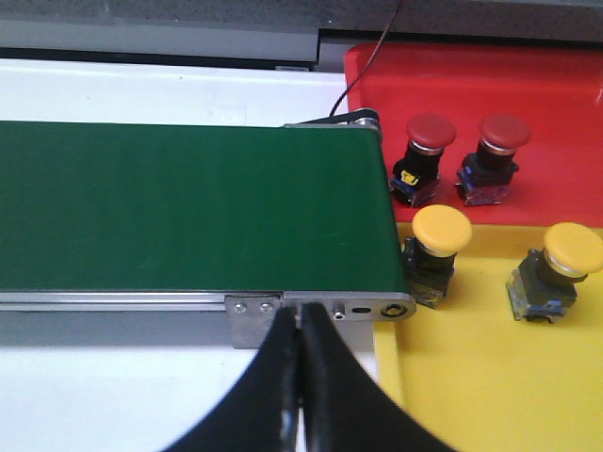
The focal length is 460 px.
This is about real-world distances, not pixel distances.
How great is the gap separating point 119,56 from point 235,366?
40.0 centimetres

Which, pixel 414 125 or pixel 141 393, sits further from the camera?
pixel 414 125

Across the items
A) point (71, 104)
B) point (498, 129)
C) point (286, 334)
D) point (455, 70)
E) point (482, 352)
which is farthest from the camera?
point (455, 70)

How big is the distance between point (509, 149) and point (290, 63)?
28.5cm

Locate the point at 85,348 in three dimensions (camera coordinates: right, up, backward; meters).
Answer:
(-0.146, -0.091, -0.319)

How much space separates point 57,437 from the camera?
284mm

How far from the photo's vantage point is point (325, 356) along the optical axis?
8.7 centimetres

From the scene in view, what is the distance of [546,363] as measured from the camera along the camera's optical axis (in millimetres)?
320

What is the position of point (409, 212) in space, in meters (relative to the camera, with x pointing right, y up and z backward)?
(0.092, 0.002, -0.387)

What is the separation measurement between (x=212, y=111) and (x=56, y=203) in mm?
218

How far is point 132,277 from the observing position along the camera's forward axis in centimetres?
27.6

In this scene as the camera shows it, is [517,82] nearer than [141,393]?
No

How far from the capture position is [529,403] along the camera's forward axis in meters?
0.30

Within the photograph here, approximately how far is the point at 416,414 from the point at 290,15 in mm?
390

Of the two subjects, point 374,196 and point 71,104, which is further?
point 71,104

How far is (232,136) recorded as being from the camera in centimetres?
35.7

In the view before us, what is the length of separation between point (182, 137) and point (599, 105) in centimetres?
45.5

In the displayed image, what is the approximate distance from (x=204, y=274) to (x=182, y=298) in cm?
1.9

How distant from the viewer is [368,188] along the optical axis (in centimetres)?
32.7

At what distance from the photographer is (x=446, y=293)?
328mm

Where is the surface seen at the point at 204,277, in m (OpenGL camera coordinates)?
(-0.056, -0.037, -0.278)

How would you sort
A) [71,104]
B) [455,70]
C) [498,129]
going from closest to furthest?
[498,129], [71,104], [455,70]

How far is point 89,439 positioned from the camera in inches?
11.17
